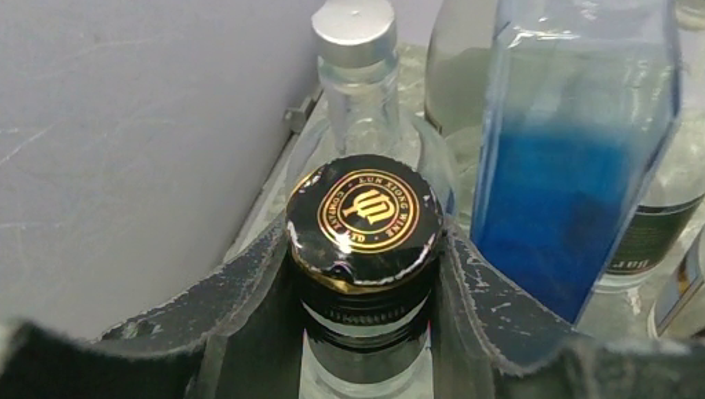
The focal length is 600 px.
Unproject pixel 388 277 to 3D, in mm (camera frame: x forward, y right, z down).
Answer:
(109, 7, 14)

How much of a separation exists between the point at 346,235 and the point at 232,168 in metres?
0.370

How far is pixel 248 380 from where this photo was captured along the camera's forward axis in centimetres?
8.0

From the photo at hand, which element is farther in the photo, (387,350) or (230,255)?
(230,255)

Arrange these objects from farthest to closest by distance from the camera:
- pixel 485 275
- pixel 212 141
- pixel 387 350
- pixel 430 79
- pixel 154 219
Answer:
pixel 212 141, pixel 154 219, pixel 430 79, pixel 387 350, pixel 485 275

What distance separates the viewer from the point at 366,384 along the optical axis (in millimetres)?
139

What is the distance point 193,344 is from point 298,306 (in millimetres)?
49

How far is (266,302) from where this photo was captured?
9.1 centimetres

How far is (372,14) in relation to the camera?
8.80 inches

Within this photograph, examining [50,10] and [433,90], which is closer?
[50,10]

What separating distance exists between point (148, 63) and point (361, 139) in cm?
15.0

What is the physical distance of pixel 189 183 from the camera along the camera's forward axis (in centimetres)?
41.7

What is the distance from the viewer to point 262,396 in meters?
0.087

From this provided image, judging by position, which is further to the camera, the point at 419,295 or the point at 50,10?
the point at 50,10

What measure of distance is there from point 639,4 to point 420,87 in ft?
1.263

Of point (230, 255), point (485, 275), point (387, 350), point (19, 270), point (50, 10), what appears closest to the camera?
point (485, 275)

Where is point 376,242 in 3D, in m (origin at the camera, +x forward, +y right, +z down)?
(0.112, 0.005, 0.008)

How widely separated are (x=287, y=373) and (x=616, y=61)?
0.124 meters

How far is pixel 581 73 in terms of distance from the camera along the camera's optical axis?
6.59 inches

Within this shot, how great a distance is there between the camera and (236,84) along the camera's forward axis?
44.4cm

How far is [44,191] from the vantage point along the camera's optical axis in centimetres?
29.4

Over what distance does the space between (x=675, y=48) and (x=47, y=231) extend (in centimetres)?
28.6

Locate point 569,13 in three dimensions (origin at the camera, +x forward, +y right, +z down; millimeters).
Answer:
(161, 62, -53)
